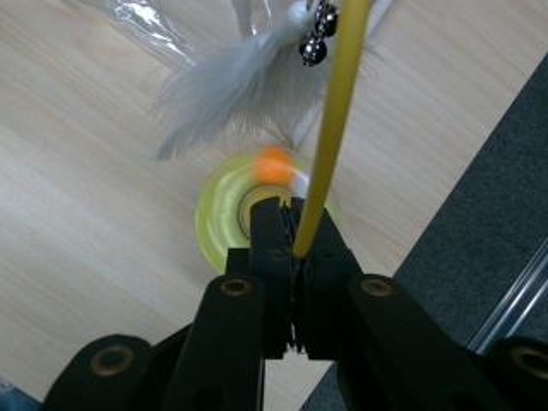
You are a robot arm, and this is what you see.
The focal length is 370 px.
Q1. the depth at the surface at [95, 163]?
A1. Around 10.7 in.

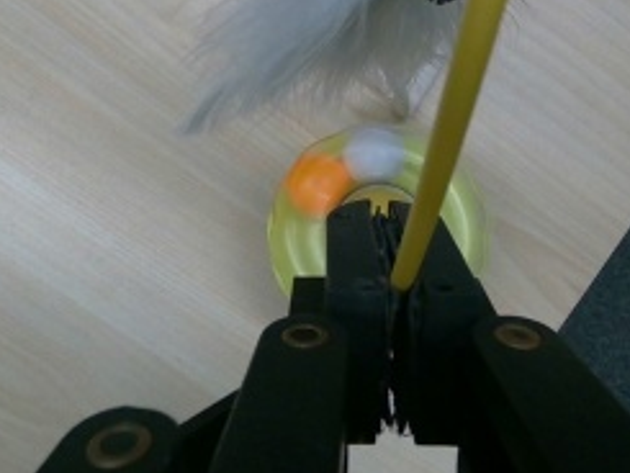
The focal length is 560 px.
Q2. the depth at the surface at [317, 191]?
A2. Around 8.3 in.

